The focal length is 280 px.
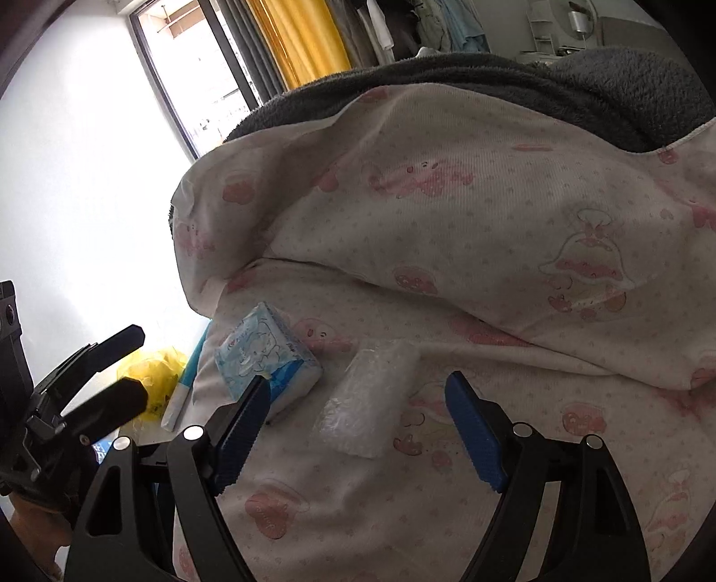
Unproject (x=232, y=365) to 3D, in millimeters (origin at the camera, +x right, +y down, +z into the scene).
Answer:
(-80, 41, 161)

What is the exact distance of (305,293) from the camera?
236mm

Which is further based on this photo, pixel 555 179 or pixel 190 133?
pixel 190 133

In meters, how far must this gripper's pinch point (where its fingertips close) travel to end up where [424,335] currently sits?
0.060

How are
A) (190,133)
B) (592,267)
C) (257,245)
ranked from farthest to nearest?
(190,133)
(257,245)
(592,267)

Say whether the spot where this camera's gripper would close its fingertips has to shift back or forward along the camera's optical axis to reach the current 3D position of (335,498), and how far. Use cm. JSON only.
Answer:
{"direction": "back", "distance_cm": 2.3}

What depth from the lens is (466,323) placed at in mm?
169

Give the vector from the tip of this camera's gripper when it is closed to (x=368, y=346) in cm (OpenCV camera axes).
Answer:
(0.5, -1.1, 2.9)

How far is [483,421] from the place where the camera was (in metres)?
0.079

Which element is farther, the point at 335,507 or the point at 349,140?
the point at 349,140

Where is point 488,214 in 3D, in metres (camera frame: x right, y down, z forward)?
(0.068, -0.045, 0.126)

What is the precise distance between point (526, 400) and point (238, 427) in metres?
0.136

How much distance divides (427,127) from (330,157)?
0.253 ft

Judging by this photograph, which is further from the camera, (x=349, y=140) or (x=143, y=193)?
(x=143, y=193)

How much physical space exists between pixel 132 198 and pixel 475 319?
1.658m

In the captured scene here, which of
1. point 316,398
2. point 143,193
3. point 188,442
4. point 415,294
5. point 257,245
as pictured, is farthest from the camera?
point 143,193

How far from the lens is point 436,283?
0.528 feet

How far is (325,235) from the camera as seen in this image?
200 mm

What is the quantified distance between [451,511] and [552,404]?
0.253ft

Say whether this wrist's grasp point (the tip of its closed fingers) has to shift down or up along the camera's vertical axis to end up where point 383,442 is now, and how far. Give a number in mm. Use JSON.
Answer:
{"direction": "down", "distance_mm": 28}

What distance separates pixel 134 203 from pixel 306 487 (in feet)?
5.361

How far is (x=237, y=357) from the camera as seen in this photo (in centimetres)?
16.3

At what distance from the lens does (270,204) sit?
0.223 metres

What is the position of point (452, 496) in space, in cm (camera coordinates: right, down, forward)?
(4.3, 8.8, 9.5)

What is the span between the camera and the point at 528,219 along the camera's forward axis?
0.114m

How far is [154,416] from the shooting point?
729 millimetres
